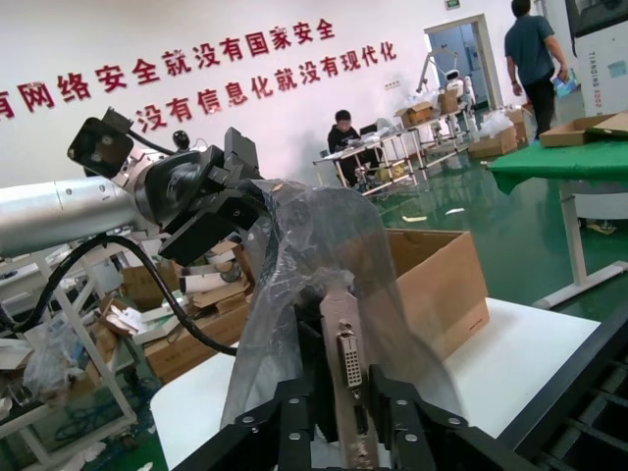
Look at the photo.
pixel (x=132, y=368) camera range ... 2.41 m.
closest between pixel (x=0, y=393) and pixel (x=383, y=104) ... Pixel (x=0, y=393).
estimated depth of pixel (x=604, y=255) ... 1.93 m.
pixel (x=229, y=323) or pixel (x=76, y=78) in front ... Pixel (x=229, y=323).
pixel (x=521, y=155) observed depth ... 1.55 m.
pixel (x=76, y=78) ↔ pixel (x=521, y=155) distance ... 4.62 m.
